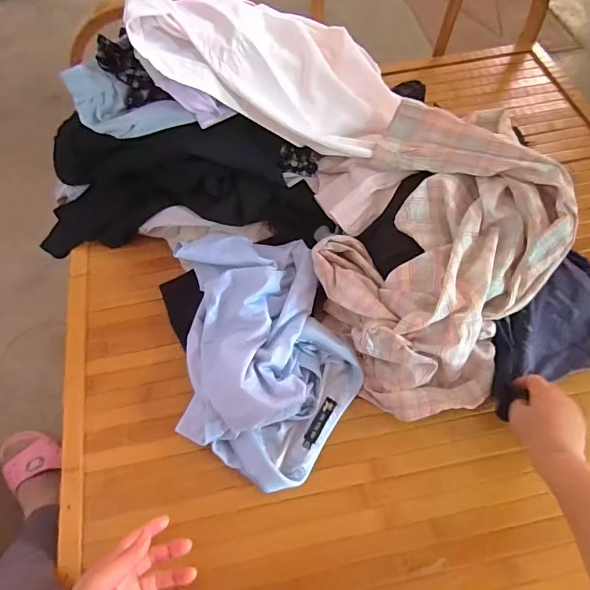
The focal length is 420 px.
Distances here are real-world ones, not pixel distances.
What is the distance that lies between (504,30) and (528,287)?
1285 mm

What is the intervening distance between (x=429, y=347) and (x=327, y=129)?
33.9 centimetres

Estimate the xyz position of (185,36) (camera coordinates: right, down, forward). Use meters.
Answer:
(-0.141, -0.333, 0.539)

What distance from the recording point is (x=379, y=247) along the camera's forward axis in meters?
0.628

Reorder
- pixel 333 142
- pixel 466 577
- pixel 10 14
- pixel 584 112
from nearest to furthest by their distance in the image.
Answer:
pixel 466 577 < pixel 333 142 < pixel 584 112 < pixel 10 14

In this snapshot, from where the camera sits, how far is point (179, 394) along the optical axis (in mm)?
580

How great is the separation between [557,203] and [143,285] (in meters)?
0.585

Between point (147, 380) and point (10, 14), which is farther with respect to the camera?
point (10, 14)

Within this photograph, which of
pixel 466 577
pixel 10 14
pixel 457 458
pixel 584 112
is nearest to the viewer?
pixel 466 577

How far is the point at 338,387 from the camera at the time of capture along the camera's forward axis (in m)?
0.565

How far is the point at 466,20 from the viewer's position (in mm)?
1430

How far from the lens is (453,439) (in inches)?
21.63

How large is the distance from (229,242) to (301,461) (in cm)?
30.9

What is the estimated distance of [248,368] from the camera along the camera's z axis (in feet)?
1.660

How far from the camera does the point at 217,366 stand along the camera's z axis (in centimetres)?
52.7

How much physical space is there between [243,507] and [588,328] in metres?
0.507

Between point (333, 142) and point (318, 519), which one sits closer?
point (318, 519)

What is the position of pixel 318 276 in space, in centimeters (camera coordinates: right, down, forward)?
(3.3, -2.6, 58.5)

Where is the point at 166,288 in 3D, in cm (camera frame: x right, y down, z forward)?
(-19.9, -1.0, 63.7)

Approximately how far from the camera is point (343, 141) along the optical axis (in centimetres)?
60.4

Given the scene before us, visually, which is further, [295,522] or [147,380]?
[147,380]

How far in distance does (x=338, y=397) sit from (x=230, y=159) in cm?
36.9

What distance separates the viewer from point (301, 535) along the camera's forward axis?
49.6 centimetres
